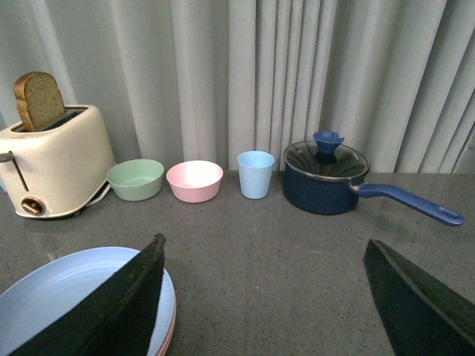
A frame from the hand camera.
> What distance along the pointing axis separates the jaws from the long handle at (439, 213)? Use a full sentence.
In the gripper's forward direction, the gap from the tips to the long handle at (439, 213) measures 27 centimetres.
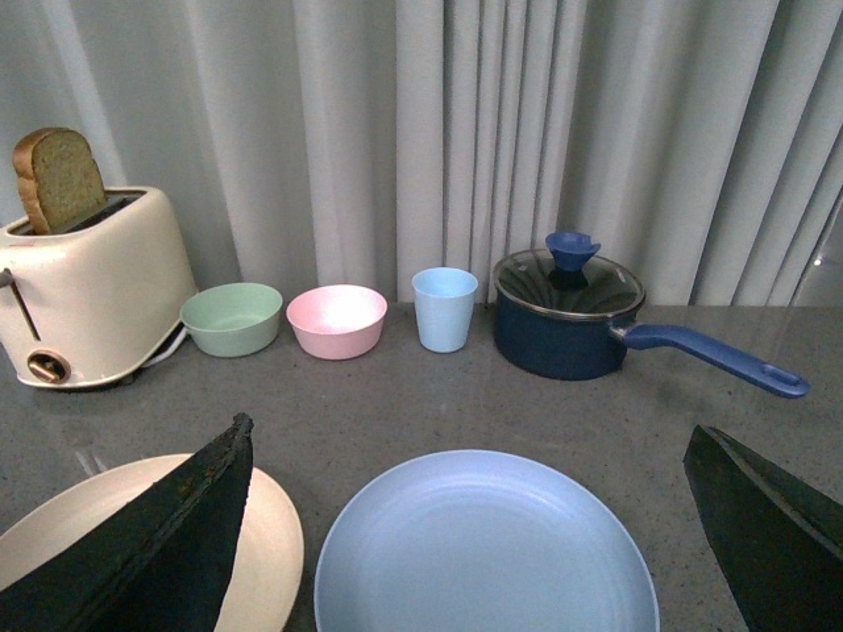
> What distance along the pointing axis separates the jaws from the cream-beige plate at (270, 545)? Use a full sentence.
In the gripper's forward direction, the gap from the tips to the cream-beige plate at (270, 545) measures 17 centimetres.
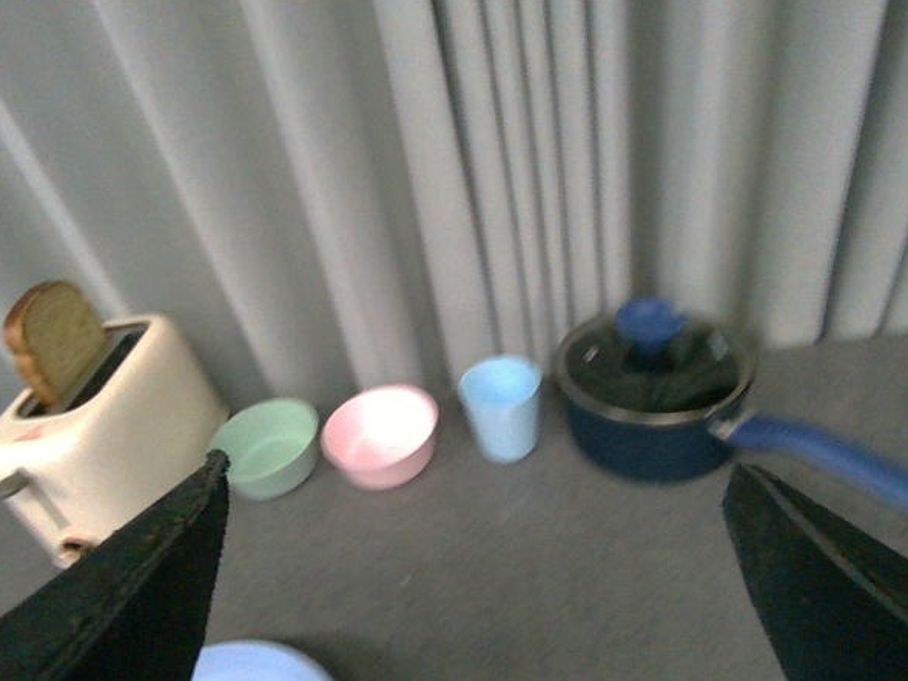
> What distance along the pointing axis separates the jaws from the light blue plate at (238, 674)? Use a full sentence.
In the gripper's forward direction, the gap from the tips to the light blue plate at (238, 674) measures 18 centimetres.
